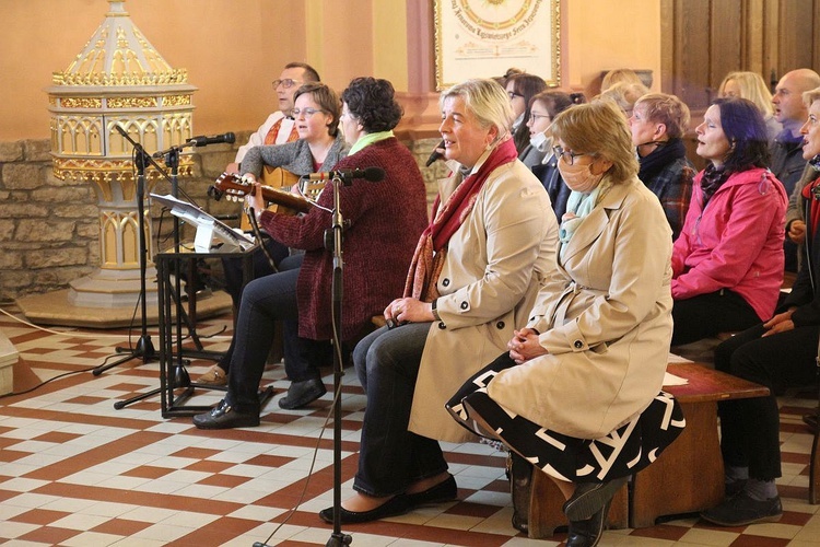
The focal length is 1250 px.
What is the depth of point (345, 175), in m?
3.75
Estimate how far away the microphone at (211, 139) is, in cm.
582.4
